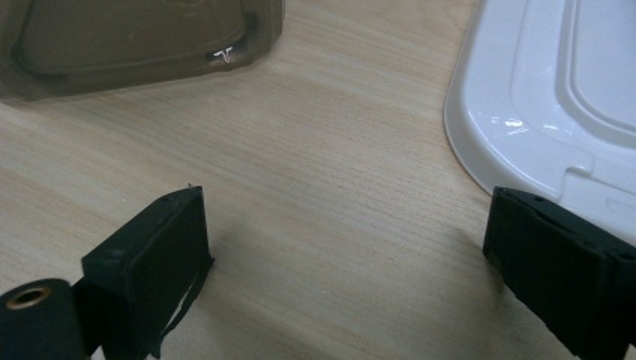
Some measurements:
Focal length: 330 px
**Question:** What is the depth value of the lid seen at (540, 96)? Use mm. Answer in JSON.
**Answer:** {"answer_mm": 119}

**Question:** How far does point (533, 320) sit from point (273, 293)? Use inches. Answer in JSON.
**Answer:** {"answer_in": 3.0}

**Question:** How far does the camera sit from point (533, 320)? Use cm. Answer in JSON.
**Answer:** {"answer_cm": 9.2}

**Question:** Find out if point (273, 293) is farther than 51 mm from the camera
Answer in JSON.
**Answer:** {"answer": true}

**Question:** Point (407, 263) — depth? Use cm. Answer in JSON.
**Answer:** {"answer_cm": 10.0}

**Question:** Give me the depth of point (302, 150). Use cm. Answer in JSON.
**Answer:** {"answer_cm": 12.0}

